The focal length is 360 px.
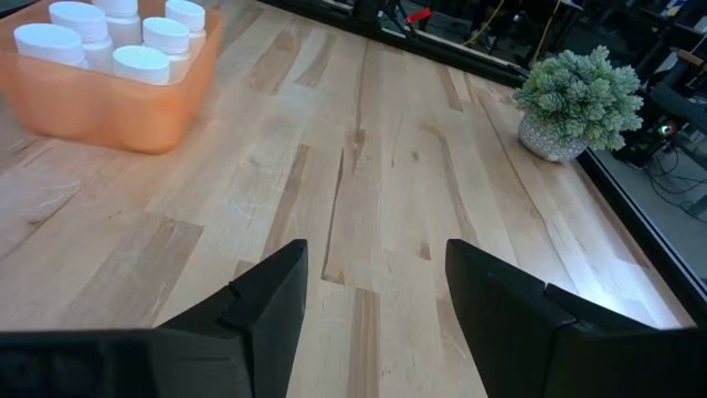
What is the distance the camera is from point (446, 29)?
16.459 ft

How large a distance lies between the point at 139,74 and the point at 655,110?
4.20 meters

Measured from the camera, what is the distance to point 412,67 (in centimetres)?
64.5

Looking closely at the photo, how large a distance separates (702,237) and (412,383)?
11.446ft

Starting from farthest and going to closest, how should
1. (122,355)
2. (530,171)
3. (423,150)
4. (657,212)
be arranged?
(657,212)
(530,171)
(423,150)
(122,355)

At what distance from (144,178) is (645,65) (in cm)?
468.7

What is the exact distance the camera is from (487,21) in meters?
4.80

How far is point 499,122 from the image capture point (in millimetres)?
580

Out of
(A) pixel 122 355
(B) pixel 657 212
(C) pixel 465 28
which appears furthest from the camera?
(C) pixel 465 28

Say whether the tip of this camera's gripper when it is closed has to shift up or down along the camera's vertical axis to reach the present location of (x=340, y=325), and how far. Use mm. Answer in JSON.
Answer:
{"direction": "down", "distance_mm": 66}

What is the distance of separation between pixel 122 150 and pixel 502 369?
31.9 cm

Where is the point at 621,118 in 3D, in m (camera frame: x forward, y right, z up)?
(0.437, 0.333, 0.097)

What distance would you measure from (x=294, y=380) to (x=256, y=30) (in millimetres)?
527

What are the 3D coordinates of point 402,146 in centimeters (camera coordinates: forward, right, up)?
(43.0, 6.2, 6.2)

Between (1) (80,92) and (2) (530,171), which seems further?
(2) (530,171)

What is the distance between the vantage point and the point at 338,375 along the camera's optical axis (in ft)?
0.70

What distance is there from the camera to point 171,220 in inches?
10.19

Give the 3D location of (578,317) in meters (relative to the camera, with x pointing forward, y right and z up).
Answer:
(0.060, 0.038, -0.020)

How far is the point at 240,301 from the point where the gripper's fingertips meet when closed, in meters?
0.05

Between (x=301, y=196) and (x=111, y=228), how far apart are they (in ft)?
0.47

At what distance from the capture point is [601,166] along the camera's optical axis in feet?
1.70

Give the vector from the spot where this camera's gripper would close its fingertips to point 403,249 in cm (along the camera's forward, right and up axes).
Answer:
(19.7, 3.5, -2.5)

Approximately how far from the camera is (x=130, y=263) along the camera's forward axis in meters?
0.23

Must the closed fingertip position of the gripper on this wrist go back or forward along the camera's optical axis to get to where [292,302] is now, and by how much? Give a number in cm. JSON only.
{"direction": "back", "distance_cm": 2.2}

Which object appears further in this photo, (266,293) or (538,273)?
(538,273)

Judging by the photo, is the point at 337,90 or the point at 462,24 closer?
the point at 337,90

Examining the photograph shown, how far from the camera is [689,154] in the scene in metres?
3.11
